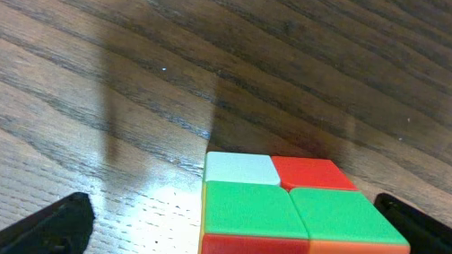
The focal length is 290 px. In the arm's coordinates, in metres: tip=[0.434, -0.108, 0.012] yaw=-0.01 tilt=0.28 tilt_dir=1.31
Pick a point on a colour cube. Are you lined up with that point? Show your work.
Colour cube: at (291, 217)
Going straight down, the gripper lands at: (220, 182)
Error right in the picture ≈ 0.015 m
Error up in the picture ≈ 0.011 m, ignoring height (the point only appears below the landing spot because of the viewpoint)
Picture right, in the arm's axes = (cos(yaw), sin(yaw)) = (cos(-0.01), sin(-0.01)) = (1.000, -0.010)
Picture up, in the arm's axes = (-sin(yaw), cos(yaw)) = (0.010, 1.000)
Move = error right × picture right + error up × picture up = 0.015 × (1.000, -0.010) + 0.011 × (0.010, 1.000) = (0.015, 0.011) m
New position = tip + move = (0.434, -0.108) + (0.015, 0.011) = (0.449, -0.097) m
Length of the move = √(0.015² + 0.011²) = 0.019 m
Lined up (within 0.02 m)? 0.019 < 0.02, so yes
